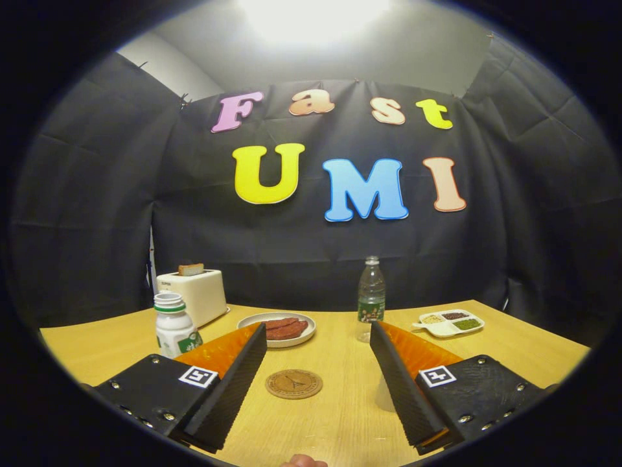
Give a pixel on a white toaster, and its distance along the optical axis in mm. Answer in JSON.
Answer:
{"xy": [194, 293], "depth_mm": 477}

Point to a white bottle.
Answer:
(174, 329)

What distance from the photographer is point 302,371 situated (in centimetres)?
29.4

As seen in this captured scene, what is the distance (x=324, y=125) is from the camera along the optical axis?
2.984ft

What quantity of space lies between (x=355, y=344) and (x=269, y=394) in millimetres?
234

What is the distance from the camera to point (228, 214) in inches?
34.33

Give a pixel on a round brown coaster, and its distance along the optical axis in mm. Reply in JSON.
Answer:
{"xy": [293, 384], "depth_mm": 251}

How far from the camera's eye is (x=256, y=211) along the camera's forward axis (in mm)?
869

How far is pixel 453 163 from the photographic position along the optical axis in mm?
851

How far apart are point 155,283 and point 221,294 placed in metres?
0.601

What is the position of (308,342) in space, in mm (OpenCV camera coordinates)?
(-10, 279, 417)

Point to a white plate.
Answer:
[253,320]

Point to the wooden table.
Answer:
(349, 415)

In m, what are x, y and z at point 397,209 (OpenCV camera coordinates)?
(0.366, -0.121, 0.847)

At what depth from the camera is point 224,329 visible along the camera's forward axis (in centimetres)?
47.8

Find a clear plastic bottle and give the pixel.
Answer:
(370,294)

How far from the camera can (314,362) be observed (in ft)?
1.065

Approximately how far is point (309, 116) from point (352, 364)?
3.705 ft

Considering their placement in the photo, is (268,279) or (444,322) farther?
(268,279)

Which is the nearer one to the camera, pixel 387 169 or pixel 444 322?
pixel 444 322

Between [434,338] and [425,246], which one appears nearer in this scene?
[434,338]

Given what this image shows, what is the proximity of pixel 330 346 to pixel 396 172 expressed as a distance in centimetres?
83.1

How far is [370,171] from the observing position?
87.0cm
